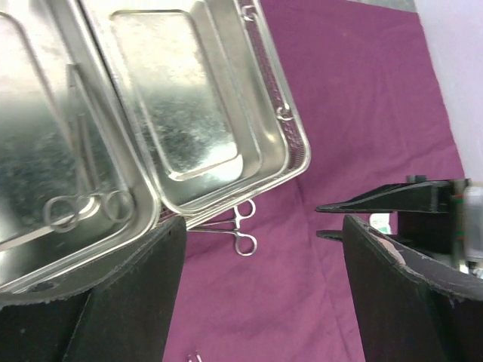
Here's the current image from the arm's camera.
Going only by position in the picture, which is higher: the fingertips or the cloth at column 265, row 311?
The fingertips are higher in the picture.
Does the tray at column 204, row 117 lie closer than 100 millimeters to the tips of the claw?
no
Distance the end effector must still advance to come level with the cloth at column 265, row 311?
44 millimeters in the pointing direction.
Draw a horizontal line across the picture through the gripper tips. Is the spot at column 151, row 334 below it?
Yes.
